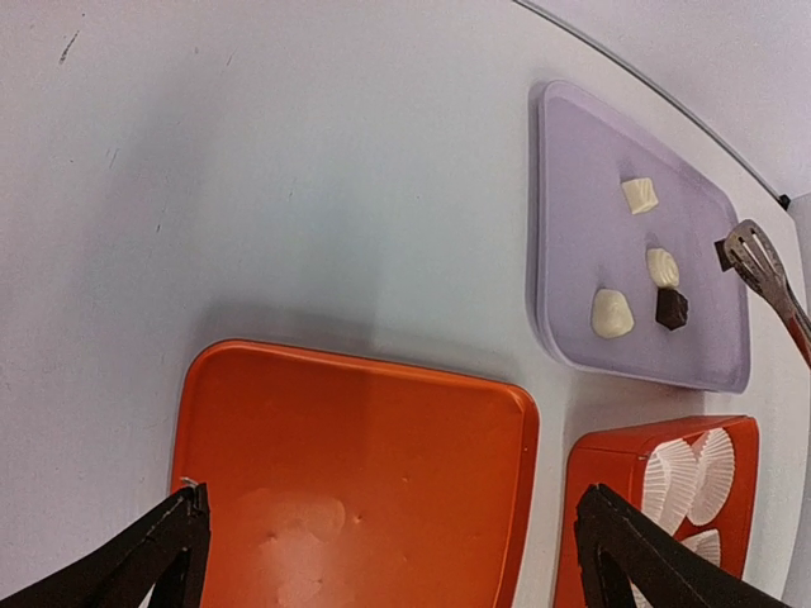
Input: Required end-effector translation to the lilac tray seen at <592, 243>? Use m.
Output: 0.139 right, 0.002 up, 0.208 forward
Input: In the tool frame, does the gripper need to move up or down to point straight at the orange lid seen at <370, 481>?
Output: down
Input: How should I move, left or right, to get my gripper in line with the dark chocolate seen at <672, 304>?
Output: right
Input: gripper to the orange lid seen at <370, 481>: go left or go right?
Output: left
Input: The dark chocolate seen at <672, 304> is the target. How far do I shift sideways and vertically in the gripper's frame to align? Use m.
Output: 0.218 right, 0.041 down
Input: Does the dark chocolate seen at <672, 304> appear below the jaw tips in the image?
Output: no
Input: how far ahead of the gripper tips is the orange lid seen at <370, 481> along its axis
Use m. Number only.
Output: 0.077
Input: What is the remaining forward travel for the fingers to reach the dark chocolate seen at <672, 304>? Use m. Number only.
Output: 0.198
